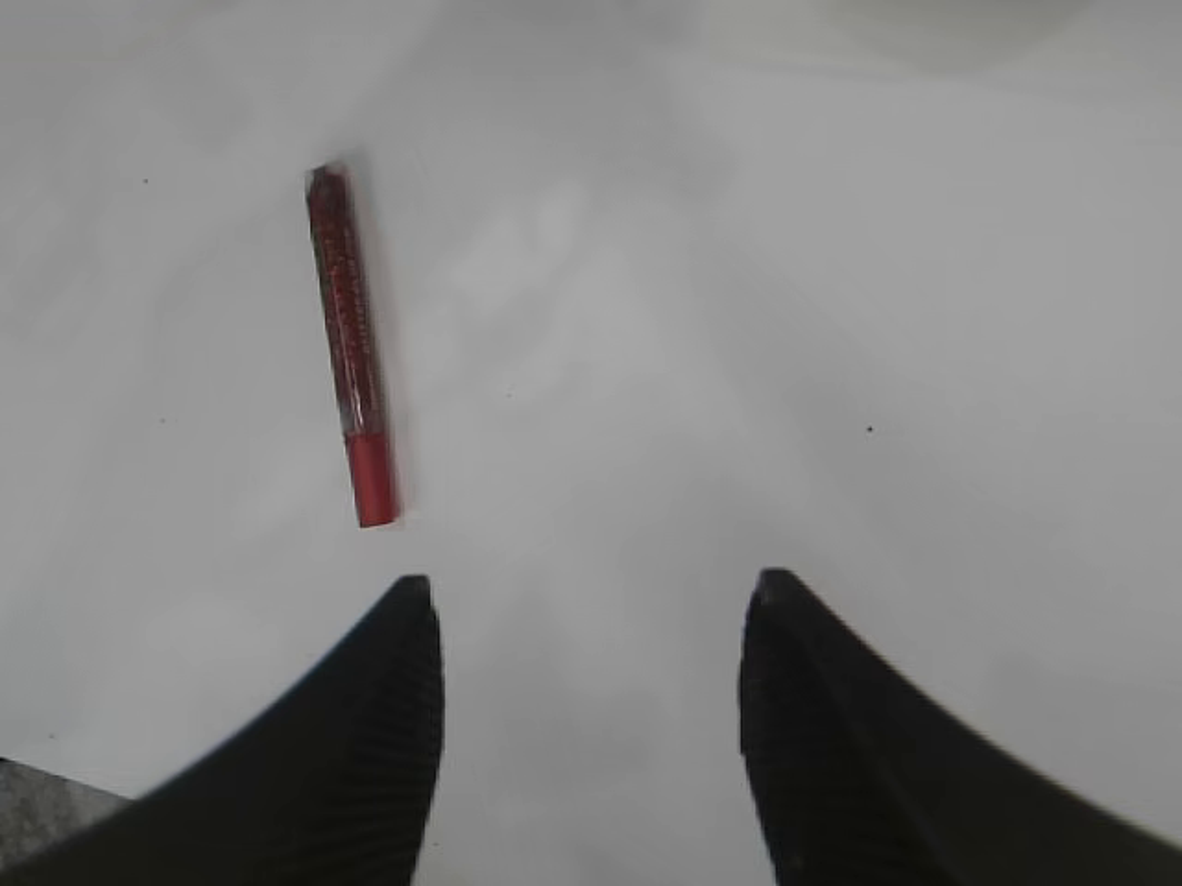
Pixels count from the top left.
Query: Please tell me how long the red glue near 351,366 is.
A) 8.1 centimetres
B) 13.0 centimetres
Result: B)
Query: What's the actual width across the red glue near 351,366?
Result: 1.6 centimetres.
